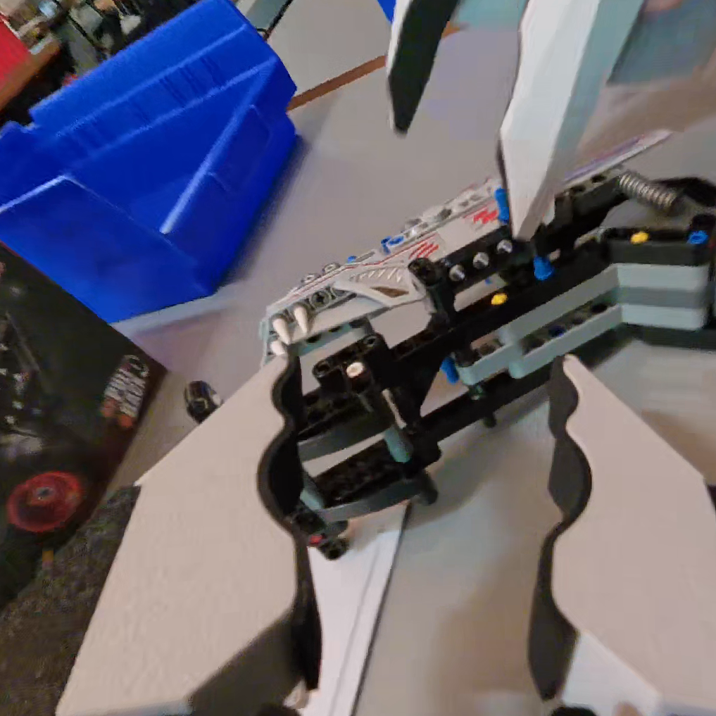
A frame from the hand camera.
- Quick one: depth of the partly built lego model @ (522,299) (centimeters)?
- It's roughly 17 centimeters from the lens.
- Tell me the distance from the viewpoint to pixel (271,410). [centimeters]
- Pixel (271,410) sits about 11 centimeters away.
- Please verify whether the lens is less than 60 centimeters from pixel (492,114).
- yes
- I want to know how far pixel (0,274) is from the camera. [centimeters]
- Roughly 30 centimeters from the viewpoint.
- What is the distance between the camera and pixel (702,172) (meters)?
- That's 0.23 meters.
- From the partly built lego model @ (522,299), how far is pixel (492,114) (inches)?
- Somewhere around 9 inches.
